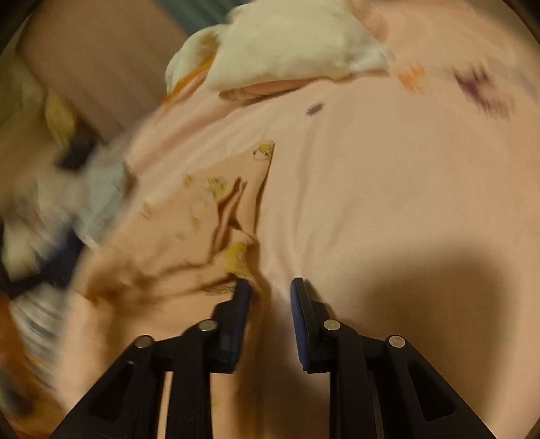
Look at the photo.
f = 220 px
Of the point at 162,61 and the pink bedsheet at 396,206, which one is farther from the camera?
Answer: point at 162,61
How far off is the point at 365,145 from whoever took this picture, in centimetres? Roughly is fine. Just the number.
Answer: 14
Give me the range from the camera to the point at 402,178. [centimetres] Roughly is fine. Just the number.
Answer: 11
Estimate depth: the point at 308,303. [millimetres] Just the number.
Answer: 88
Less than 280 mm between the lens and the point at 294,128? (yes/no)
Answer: Yes.
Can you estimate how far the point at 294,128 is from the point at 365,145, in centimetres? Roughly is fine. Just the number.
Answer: 9
